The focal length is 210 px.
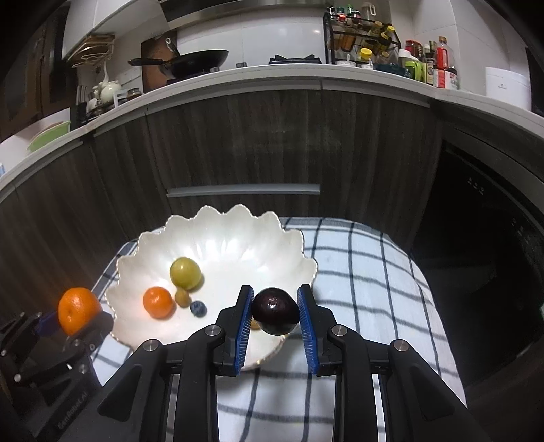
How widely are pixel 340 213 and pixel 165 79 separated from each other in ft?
4.03

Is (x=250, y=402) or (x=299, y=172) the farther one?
(x=299, y=172)

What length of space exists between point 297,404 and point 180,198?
77.5 centimetres

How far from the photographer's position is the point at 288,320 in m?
0.10

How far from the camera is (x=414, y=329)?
0.21 metres

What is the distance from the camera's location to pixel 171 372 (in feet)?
0.19

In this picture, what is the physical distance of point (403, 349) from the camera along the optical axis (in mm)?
56

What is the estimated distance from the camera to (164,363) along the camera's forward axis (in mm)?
56

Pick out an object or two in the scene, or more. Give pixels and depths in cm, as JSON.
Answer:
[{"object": "blueberry", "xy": [198, 308], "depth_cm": 25.0}, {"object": "green round fruit", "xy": [185, 274], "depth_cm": 27.0}, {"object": "blue-checked cloth", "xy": [367, 265], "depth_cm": 30.9}, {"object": "wok", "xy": [201, 61], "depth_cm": 59.1}, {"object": "small brownish fruit", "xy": [183, 298], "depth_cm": 25.9}, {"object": "dark plum", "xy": [275, 311], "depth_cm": 9.8}]

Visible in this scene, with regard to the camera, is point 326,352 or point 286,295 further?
point 286,295

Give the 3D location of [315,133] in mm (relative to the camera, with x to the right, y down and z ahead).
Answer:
(119, -296, 560)

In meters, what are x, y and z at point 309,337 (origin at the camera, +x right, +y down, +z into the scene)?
(0.014, 0.040, 0.074)

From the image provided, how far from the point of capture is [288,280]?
0.27 metres

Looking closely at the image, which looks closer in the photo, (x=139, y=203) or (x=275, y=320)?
(x=275, y=320)

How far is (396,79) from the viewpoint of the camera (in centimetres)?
38.8

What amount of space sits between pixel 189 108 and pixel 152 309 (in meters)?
0.59

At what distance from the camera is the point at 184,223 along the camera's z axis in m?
0.34

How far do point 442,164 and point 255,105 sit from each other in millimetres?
601
